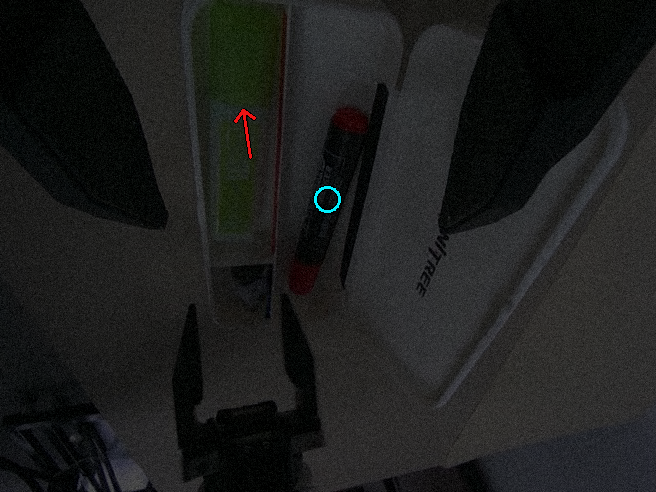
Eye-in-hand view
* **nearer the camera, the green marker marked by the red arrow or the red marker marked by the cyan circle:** the green marker
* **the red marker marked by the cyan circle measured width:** 0.7 inches
